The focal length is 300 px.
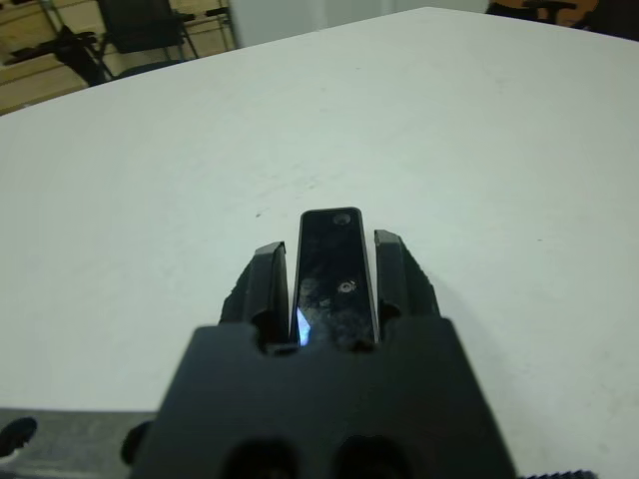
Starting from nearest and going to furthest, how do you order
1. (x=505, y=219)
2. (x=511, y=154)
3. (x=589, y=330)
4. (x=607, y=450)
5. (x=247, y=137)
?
(x=607, y=450) < (x=589, y=330) < (x=505, y=219) < (x=511, y=154) < (x=247, y=137)

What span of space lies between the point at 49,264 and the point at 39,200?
2.71 inches

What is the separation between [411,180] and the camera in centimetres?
15.4

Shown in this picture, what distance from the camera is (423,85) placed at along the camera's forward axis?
0.236 m

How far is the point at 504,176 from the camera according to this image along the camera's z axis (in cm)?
14.9

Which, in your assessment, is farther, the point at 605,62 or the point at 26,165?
the point at 605,62

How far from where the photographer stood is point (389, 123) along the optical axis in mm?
197

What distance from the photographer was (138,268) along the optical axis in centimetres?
12.7

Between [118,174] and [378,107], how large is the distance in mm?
179

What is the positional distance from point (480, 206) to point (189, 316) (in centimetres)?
13.2

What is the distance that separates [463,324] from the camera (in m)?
0.098

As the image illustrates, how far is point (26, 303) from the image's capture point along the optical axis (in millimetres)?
119

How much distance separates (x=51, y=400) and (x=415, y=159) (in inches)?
7.31

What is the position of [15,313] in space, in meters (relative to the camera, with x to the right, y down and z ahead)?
(-0.128, 0.023, 0.116)

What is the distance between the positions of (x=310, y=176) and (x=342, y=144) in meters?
0.038

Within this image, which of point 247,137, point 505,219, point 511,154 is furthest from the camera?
point 247,137

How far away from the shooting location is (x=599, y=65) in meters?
0.237

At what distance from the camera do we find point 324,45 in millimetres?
337

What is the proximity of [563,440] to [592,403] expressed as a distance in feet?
0.048

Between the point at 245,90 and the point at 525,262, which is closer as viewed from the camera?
the point at 525,262

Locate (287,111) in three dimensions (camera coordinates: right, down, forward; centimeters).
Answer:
(-3.2, -10.9, 22.3)

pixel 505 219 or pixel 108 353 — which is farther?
pixel 505 219

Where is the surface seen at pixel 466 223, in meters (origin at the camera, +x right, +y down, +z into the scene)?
(0.060, -0.015, 0.130)
